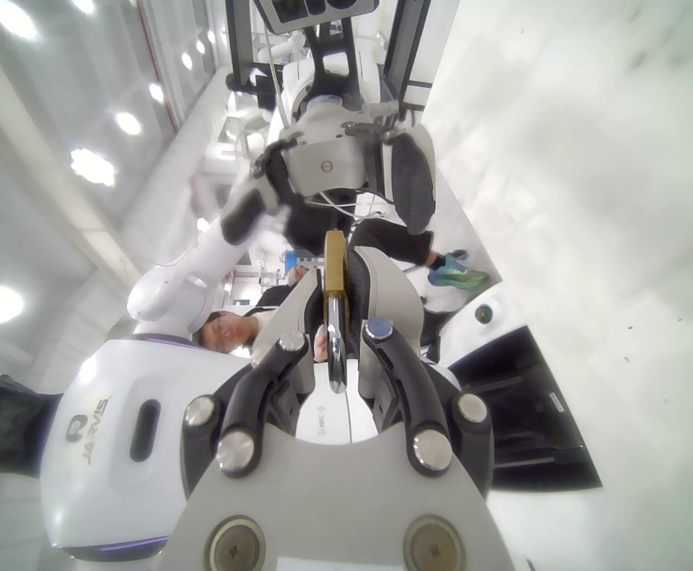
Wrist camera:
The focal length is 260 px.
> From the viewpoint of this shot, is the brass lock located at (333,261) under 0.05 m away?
no
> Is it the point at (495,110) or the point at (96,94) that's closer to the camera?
point at (495,110)
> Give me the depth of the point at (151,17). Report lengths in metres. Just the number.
3.06
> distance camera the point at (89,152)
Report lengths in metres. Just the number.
2.69
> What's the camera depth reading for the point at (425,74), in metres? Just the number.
1.41
